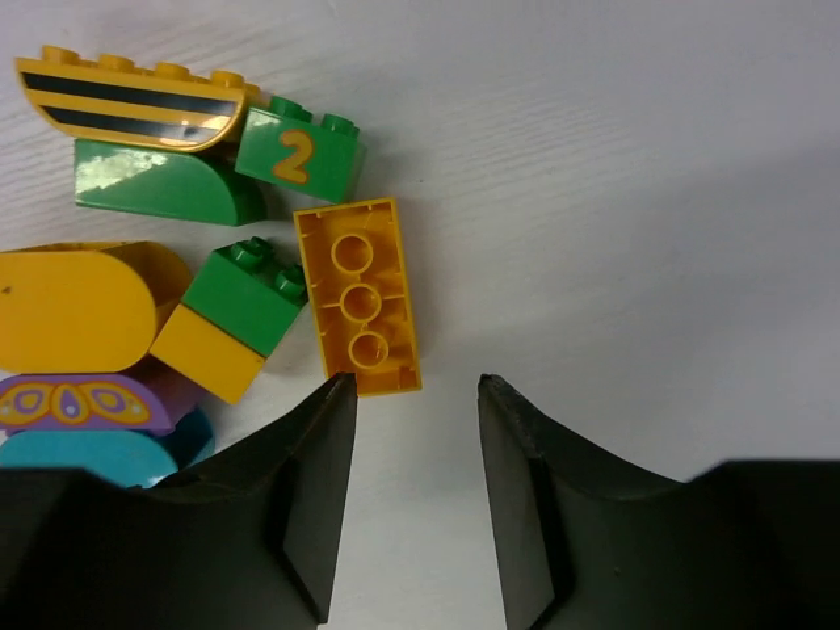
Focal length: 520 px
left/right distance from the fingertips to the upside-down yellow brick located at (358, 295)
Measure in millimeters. 19 left
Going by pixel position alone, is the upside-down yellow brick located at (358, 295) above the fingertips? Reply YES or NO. YES
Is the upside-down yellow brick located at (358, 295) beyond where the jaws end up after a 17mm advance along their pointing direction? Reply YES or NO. YES
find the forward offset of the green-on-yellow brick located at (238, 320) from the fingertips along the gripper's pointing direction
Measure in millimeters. 18
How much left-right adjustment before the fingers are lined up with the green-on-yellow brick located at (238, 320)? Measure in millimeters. 54 left
